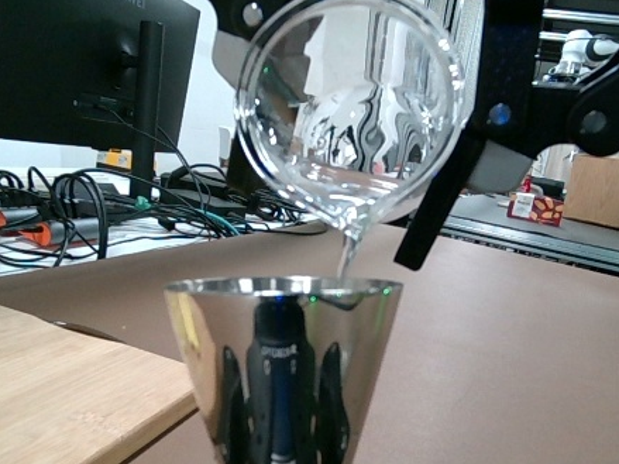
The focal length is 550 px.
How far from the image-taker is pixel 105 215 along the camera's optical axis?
71.0 cm

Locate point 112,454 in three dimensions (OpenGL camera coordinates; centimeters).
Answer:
(-9.9, -11.2, -27.1)

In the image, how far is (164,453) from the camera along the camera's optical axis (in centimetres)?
29.5

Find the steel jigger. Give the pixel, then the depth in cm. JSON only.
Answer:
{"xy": [285, 347], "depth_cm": 9.2}

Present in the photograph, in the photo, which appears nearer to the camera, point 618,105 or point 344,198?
point 618,105

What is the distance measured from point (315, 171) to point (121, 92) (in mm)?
905

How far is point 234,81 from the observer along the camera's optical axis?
9.87 inches

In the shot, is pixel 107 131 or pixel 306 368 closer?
pixel 306 368

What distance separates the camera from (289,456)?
0.313ft

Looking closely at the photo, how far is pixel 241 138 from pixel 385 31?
71mm

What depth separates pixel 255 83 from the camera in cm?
23.5

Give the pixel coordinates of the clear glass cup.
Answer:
(351, 107)

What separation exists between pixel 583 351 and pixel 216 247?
20.05 inches

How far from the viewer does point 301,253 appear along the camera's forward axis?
875mm

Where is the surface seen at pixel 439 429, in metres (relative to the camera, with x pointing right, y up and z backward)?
(0.090, -0.137, -0.365)

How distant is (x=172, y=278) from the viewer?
2.041 feet

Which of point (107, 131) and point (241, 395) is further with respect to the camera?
point (107, 131)

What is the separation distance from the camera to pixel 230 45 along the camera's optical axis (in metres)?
0.25

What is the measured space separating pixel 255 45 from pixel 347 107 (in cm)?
4.5
